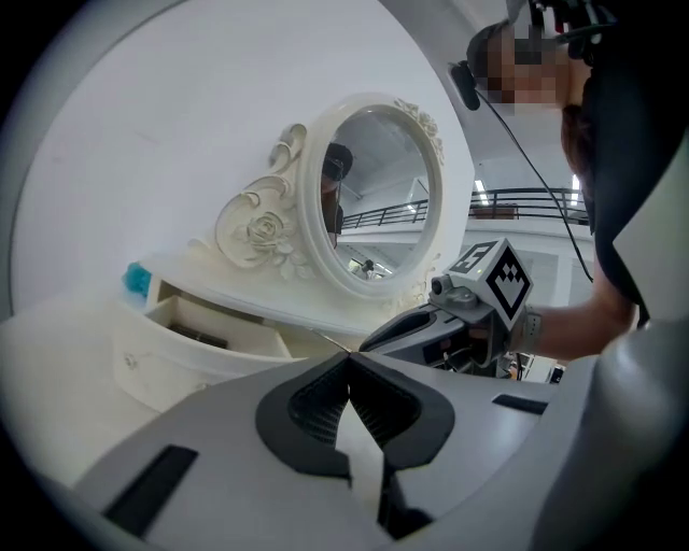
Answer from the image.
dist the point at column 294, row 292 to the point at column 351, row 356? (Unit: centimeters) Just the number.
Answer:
25.4
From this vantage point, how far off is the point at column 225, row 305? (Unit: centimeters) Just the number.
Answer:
15.1
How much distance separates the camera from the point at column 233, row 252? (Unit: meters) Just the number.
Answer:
0.251
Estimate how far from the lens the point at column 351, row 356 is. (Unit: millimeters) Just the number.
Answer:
98
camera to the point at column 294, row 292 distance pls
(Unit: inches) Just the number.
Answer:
12.9
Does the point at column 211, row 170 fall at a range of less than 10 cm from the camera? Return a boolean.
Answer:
False
